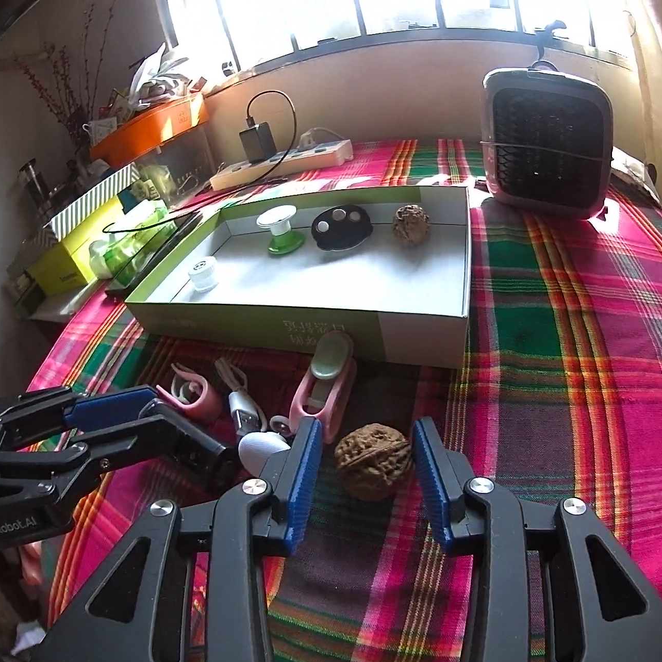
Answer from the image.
Query: If the walnut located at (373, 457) slid into the pink clip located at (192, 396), which way would the pink clip get knocked from the camera's view, left or right?
Result: Left.
Query: Dragging the pink clip to the right in the image: toward the centre or away from the centre?
Result: Toward the centre.
